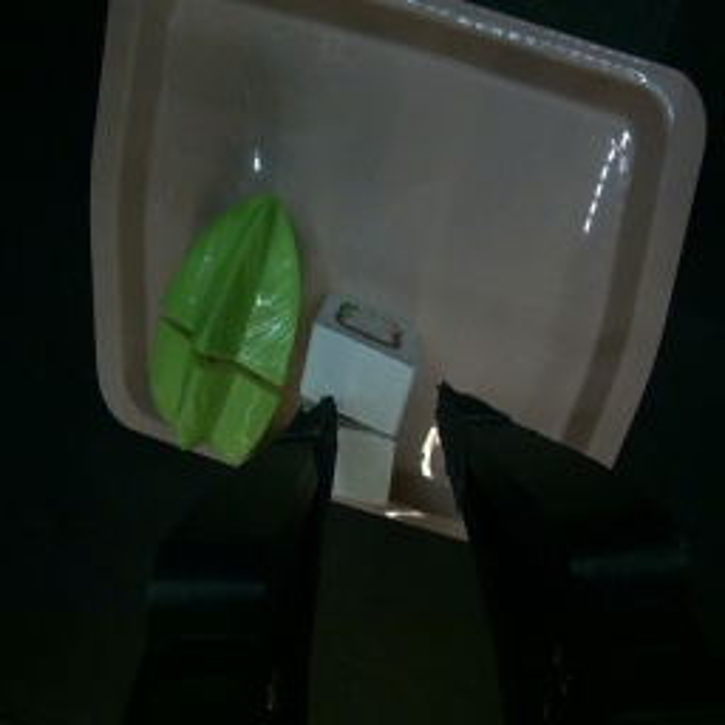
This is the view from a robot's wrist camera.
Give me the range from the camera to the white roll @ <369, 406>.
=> 16.3 centimetres or so.
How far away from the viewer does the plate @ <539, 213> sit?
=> About 18.0 centimetres from the camera.
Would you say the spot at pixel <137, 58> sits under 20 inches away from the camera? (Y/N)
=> Y
